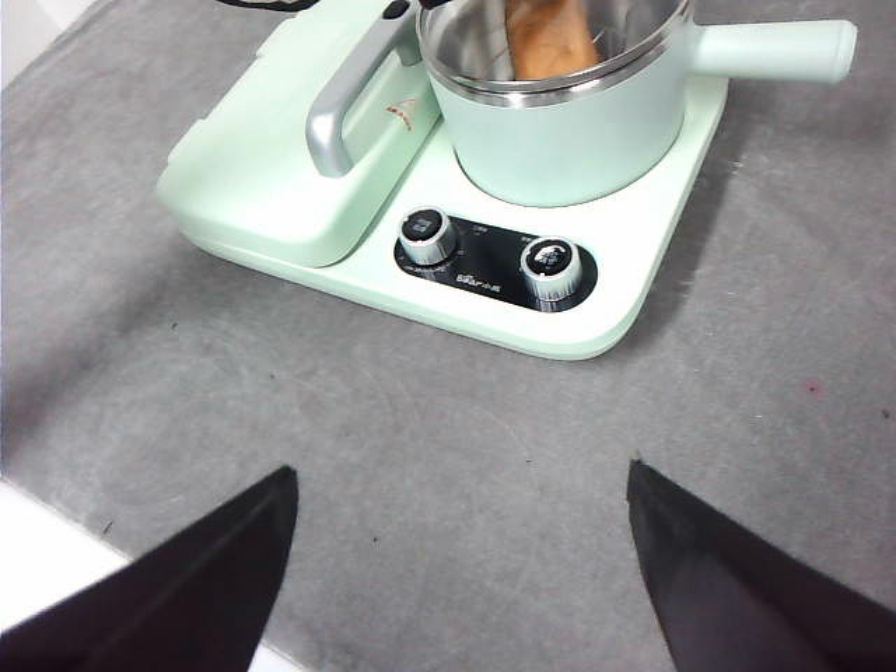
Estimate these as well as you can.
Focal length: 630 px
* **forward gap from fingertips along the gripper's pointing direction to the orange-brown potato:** 292 mm.
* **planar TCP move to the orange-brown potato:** Right: 53 mm; up: 100 mm.
